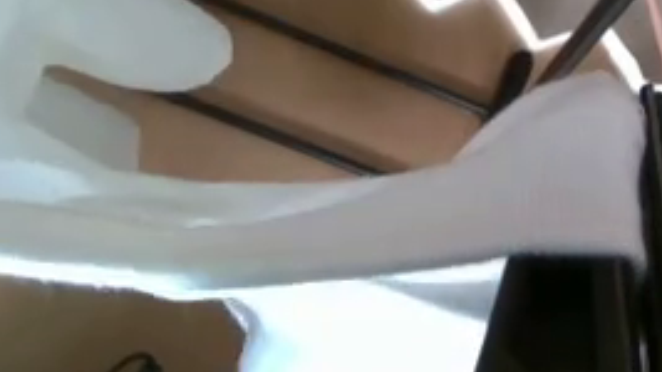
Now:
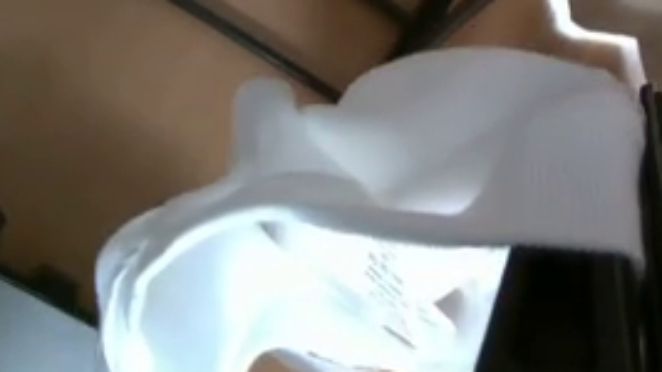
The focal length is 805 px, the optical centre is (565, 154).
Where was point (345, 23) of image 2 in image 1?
[431, 126]
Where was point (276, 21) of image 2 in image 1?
[368, 139]
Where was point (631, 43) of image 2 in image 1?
out of view
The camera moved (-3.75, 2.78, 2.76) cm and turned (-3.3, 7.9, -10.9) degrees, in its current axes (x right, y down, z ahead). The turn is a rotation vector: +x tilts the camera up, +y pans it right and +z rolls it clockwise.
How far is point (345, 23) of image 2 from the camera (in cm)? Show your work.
In image 1: (431, 126)
Lens distortion: small
Corrected for the turn = (431, 126) rotated by (3.3, -7.9, 10.9) degrees = (326, 41)
Shift in x = 326 - 345 = -19 px
Pixels from centre = 326 - 565 = -239 px
Depth = (focal length × move right - pixels from centre × move ahead) / shift = (805 × (-3.75) - (-239) × 2.76) / (-19) = (-3018.75 - (-659.64)) / (-19) = -2359.11 / (-19) = 124.2 cm
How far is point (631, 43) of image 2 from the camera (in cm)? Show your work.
In image 1: out of view, so can't triangulate
Estimated depth ≈ 135.8 cm
